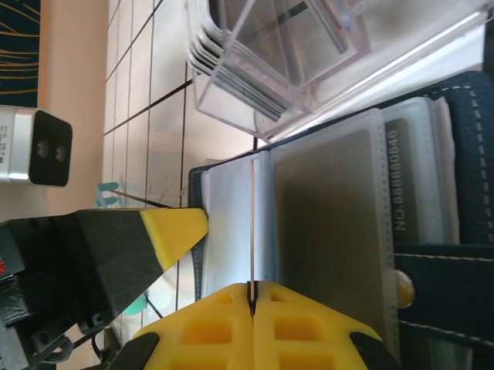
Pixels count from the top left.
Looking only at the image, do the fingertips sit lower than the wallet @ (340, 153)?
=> Yes.
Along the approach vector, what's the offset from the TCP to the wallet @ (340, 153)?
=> About 31 millimeters.
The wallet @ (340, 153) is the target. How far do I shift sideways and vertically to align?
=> 30 millimeters right; 36 millimeters up.
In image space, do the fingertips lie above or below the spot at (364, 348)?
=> Above.
